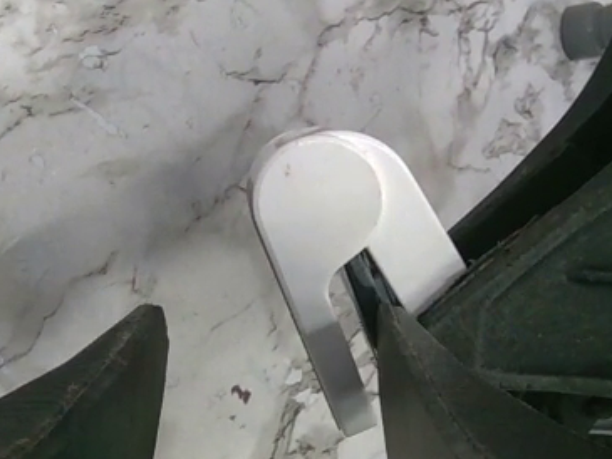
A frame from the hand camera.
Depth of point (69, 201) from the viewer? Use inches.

About 8 in.

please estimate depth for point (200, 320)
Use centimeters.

Somewhere near 24 cm.

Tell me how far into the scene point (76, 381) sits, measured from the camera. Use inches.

Around 4 in.

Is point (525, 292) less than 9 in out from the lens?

yes

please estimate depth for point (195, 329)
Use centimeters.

Point (195, 329) sits about 24 cm away.

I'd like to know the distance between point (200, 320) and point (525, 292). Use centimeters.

About 13 cm apart.

